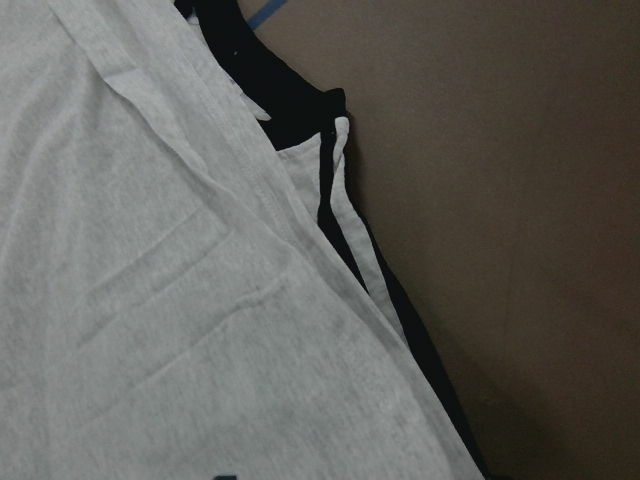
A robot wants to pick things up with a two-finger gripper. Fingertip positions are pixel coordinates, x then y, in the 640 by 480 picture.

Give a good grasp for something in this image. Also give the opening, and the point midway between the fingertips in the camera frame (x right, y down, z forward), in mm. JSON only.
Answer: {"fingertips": [[300, 186], [374, 163]], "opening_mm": 41, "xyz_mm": [8, -33, 241]}

